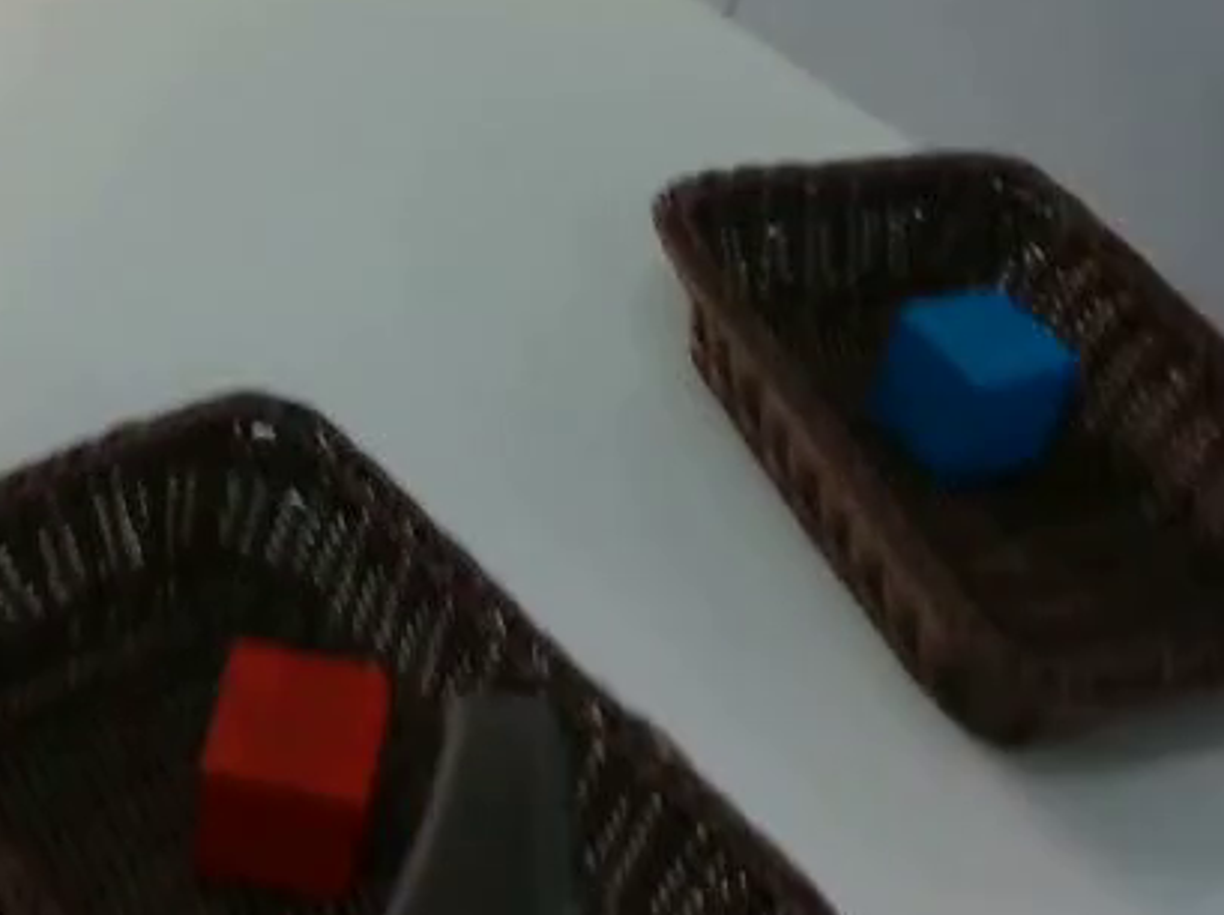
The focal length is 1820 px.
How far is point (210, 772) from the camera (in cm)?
50.6
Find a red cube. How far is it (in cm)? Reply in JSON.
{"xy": [297, 728], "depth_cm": 52.1}
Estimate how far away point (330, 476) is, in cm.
61.5
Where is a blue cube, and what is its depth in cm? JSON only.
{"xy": [977, 378], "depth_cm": 67.7}
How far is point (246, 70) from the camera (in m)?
0.930
